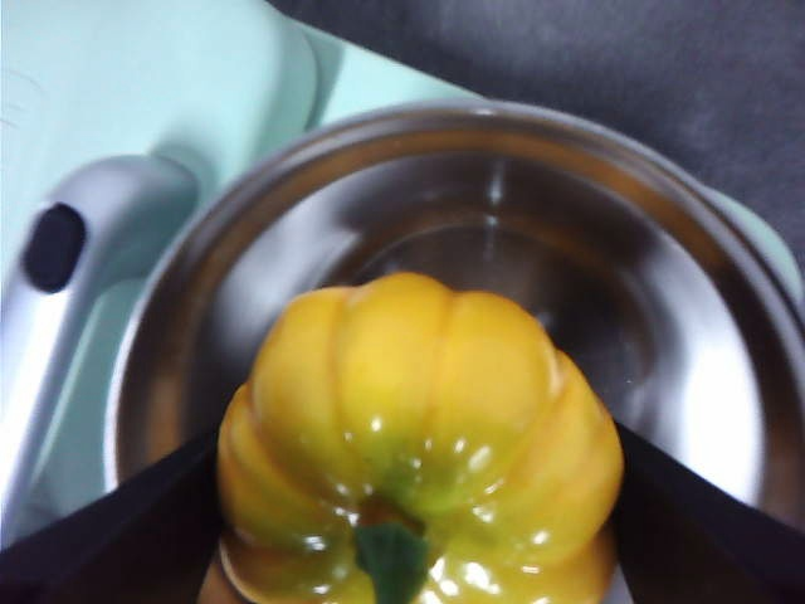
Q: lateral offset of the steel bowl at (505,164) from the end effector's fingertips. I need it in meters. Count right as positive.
+0.02
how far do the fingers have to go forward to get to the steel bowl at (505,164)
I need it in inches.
2
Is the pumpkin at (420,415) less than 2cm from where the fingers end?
no
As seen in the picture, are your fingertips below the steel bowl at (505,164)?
yes
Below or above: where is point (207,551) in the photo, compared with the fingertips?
below
